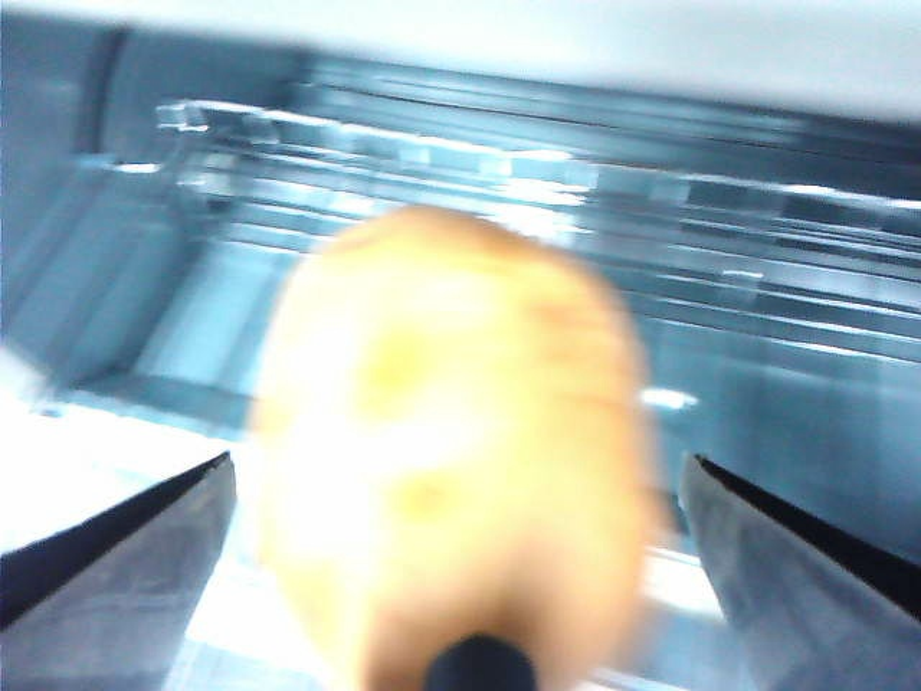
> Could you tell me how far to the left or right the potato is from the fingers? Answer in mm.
Maybe 3 mm to the left.
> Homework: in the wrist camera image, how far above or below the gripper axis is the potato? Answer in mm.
That's 29 mm up, gripper frame.
